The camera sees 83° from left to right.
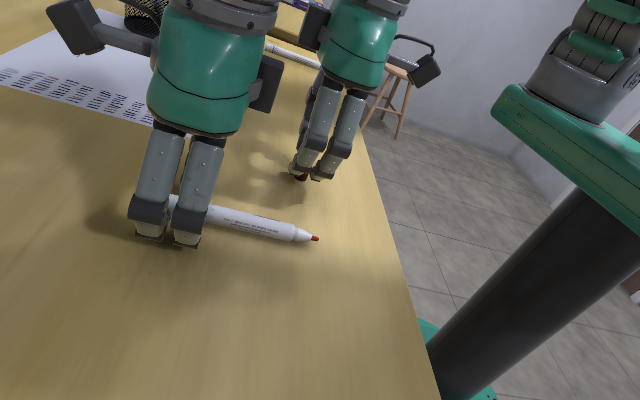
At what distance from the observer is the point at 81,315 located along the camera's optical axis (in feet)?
0.668

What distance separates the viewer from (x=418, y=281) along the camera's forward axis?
152.8 centimetres

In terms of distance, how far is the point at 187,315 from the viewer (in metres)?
0.226

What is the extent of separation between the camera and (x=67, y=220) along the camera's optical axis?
0.248 meters

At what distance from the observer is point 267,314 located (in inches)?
9.74

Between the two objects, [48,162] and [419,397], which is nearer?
[419,397]

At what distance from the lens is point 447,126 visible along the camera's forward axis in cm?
311.4

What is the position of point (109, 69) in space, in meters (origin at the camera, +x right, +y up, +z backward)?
(-0.245, 0.152, -0.426)

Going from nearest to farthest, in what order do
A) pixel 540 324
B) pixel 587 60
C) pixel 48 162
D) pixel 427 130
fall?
1. pixel 48 162
2. pixel 587 60
3. pixel 540 324
4. pixel 427 130

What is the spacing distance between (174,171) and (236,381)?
12.4 centimetres

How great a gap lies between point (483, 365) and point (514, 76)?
269.7 centimetres

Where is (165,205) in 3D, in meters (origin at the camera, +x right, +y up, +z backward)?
(-0.089, -0.003, -0.210)

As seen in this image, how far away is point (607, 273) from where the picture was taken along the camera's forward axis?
658 millimetres

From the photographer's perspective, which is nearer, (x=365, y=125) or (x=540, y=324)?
(x=540, y=324)

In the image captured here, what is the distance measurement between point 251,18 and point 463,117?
3.198 meters

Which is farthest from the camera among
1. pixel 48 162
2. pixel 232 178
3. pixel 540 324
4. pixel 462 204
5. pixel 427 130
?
pixel 427 130

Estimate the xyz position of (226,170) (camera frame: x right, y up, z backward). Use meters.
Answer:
(-0.091, 0.029, -0.357)

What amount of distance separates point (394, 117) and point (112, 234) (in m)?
2.976

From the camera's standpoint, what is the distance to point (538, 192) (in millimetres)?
2926

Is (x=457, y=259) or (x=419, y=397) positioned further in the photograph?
(x=457, y=259)

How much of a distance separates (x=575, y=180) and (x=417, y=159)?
195.7 centimetres

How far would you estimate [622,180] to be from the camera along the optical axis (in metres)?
0.556

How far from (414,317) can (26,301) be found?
0.847 ft
